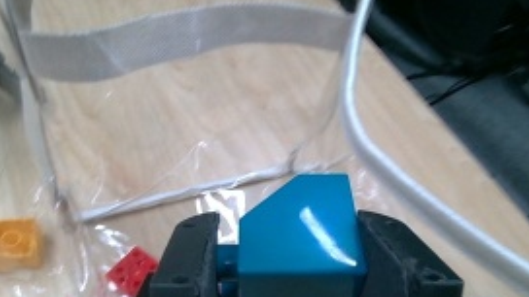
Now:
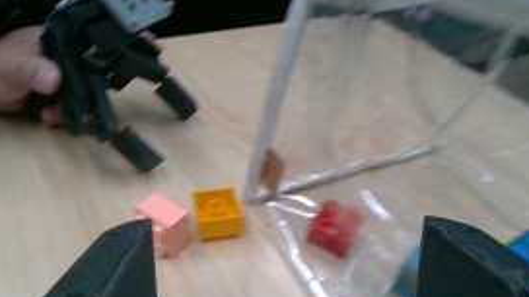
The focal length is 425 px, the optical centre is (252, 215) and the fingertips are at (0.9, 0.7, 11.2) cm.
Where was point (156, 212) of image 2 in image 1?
out of view
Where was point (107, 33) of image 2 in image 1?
out of view
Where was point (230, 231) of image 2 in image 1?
[25, 265]
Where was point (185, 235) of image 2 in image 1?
out of view
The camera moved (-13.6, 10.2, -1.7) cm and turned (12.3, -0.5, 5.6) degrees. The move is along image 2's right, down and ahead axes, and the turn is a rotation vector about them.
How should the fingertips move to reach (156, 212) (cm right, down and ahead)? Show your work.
In image 1: out of view, so can't triangulate
Depth by eye: about 27.8 cm
Right of the camera = (x - centre x) * depth / focal length = (156 - 252) * 27.8 / 425 = -6.3 cm
Down from the camera = (y - centre y) * depth / focal length = (212 - 215) * 27.8 / 425 = -0.2 cm
From the fingertips = (right, down, depth) - fingertips = (-6.3, -0.2, 27.8) - (0.9, 0.7, 11.2) = (-7.2, -0.9, 16.6) cm
Would the fingertips close on that exact spot? no
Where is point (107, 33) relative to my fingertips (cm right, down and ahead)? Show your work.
In image 1: out of view, so can't triangulate
Depth by eye: about 30.9 cm
Right of the camera = (x - centre x) * depth / focal length = (107 - 252) * 30.9 / 425 = -10.5 cm
Down from the camera = (y - centre y) * depth / focal length = (33 - 215) * 30.9 / 425 = -13.2 cm
From the fingertips = (right, down, depth) - fingertips = (-10.5, -13.2, 30.9) - (0.9, 0.7, 11.2) = (-11.4, -13.9, 19.7) cm
Would the fingertips close on that exact spot? no
